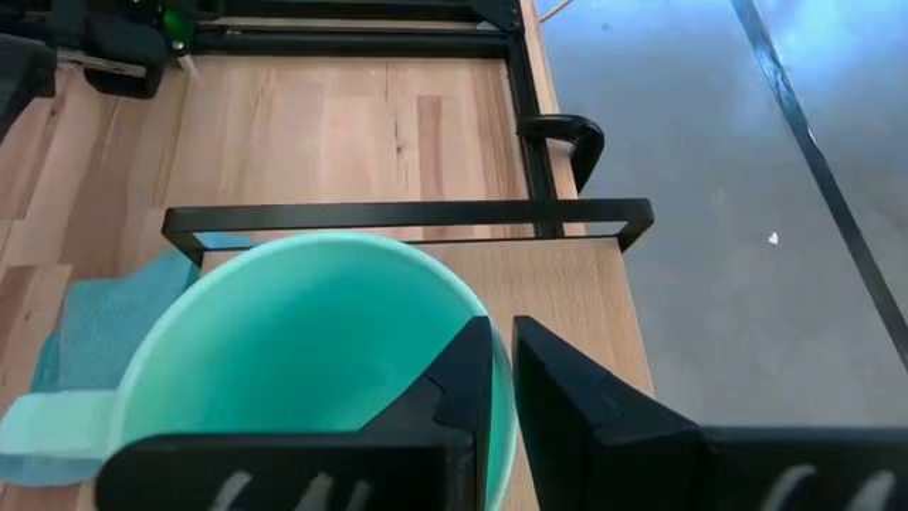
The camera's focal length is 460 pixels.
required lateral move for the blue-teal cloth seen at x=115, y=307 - left
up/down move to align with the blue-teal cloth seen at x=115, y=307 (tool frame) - 7 cm down
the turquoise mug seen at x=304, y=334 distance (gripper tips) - 7 cm
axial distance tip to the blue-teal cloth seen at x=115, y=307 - 16 cm
